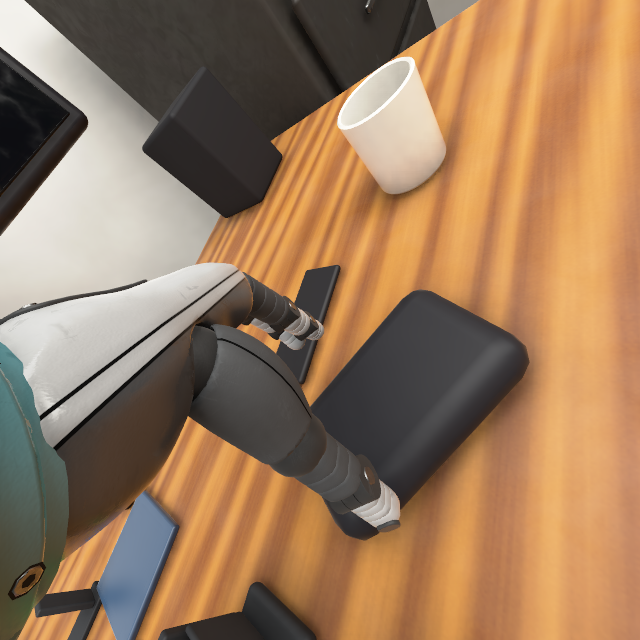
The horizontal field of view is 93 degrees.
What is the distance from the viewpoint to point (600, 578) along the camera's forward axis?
12.3cm

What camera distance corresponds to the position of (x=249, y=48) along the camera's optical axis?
563 mm

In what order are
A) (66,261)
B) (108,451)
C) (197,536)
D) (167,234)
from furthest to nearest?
(167,234)
(66,261)
(197,536)
(108,451)

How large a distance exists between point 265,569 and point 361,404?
146mm

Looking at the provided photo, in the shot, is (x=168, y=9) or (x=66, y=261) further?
(x=66, y=261)

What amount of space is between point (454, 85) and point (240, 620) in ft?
1.706

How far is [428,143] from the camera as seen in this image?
0.882ft

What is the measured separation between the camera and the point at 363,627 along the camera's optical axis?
6.49 inches

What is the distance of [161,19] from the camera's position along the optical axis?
562 millimetres

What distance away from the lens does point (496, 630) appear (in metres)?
0.134

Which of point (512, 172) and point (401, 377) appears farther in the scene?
point (512, 172)

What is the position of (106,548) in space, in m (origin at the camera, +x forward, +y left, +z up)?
(0.356, 0.254, -0.272)

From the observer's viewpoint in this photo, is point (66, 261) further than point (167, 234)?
No

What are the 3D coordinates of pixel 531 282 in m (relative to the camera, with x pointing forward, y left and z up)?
(0.191, -0.135, 0.024)

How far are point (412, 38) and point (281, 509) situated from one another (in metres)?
1.150

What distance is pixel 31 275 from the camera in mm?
687

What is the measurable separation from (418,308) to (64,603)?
44.2 centimetres

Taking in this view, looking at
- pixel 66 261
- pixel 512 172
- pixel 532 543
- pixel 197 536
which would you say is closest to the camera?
pixel 532 543

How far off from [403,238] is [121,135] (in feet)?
3.057

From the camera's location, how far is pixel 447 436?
0.156 m

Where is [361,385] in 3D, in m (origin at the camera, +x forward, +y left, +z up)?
(0.194, -0.027, -0.043)

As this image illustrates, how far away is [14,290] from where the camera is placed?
0.666 metres

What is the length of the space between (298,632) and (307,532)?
49mm
